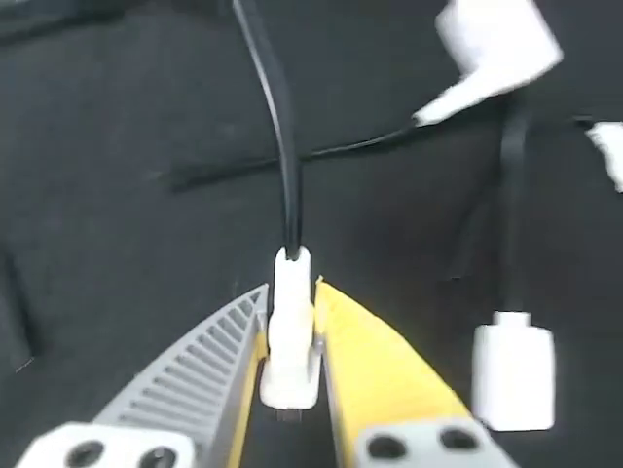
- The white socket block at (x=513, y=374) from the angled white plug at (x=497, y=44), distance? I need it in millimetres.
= 156
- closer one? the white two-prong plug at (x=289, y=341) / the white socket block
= white two-prong plug
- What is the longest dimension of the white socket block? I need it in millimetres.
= 56
